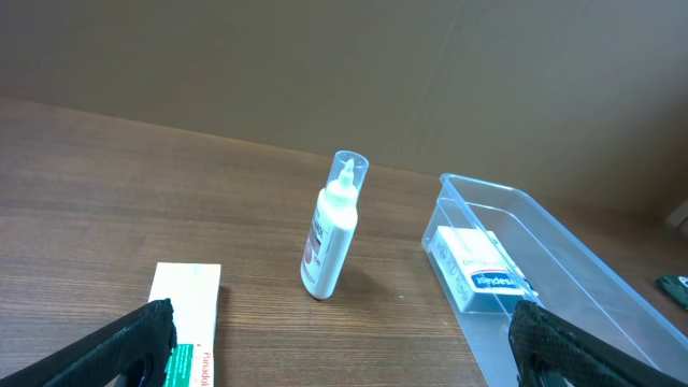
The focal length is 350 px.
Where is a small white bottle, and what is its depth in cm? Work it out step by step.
Position in the image: (335, 216)
Edges: (313, 220), (353, 230)
Span in the image = sqrt((353 - 313)**2 + (230 - 220)**2) = 41 px
Actual span ~ 3.7 cm
Depth = focal length * actual span / span in the image = 350 * 3.7 / 41 = 31.6 cm
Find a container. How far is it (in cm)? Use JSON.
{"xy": [584, 294], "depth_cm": 35.4}
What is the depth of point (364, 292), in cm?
35.6
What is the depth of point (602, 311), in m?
0.332
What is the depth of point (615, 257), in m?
0.599
